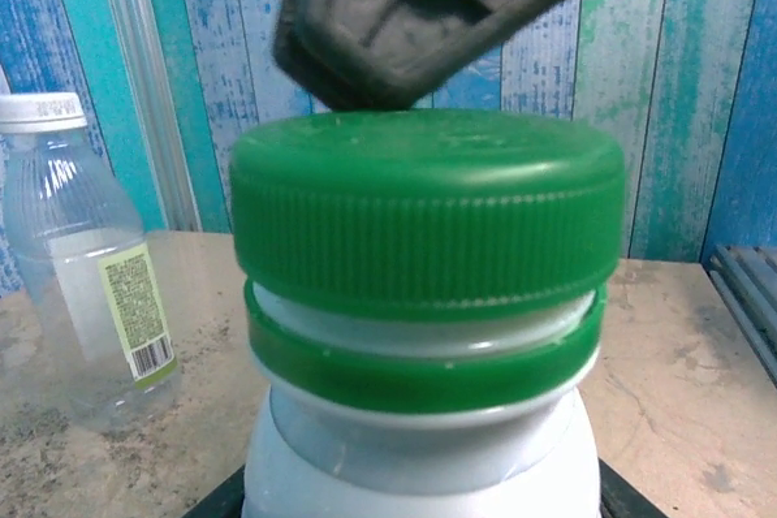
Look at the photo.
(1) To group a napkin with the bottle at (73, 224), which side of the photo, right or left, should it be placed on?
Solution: left
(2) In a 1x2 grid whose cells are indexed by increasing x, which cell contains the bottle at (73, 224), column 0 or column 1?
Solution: column 0
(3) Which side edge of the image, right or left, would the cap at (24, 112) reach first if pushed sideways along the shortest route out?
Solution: left
